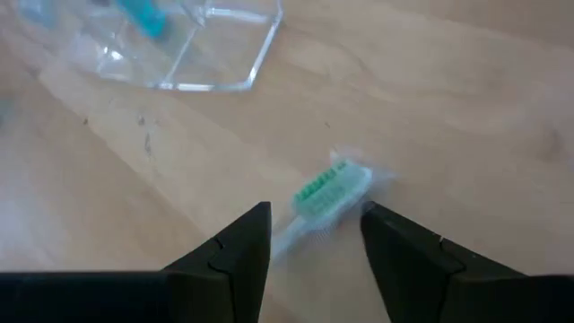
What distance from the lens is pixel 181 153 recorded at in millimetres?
152

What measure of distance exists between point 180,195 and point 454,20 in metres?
0.151

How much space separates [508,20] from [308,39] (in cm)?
8.7

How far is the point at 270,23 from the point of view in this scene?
16.4 centimetres

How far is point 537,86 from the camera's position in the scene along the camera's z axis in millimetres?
106

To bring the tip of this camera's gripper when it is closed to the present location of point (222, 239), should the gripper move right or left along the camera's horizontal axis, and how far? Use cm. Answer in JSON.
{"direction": "left", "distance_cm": 2.7}

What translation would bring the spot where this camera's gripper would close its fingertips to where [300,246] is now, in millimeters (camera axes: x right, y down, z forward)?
(-6, 14, 6)

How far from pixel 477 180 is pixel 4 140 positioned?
0.306 metres

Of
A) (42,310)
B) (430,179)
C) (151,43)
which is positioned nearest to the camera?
(42,310)

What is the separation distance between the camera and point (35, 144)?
0.661 feet

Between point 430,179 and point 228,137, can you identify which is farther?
point 228,137

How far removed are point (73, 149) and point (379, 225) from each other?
0.195 meters

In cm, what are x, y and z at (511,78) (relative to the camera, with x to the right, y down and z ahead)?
(8.6, -3.3, 11.0)

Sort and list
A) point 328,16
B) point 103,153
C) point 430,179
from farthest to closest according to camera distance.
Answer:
point 103,153 > point 328,16 > point 430,179

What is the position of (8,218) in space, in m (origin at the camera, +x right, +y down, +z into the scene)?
(-0.178, 0.035, 0.182)

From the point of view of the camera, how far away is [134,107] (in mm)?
179

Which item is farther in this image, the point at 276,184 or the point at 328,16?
the point at 328,16

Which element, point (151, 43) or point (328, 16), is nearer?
point (328, 16)

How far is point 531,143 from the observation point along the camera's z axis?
0.329ft

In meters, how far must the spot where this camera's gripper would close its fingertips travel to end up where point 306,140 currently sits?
0.036

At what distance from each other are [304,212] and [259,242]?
0.102 feet

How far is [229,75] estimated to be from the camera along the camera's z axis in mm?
161

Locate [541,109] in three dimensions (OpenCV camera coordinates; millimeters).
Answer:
(91, -19, 103)

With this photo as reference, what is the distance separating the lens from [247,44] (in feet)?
0.542

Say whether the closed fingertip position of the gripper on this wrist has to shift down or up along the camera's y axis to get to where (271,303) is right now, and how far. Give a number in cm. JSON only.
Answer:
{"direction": "down", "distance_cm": 3.5}

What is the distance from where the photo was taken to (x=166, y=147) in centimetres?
15.8
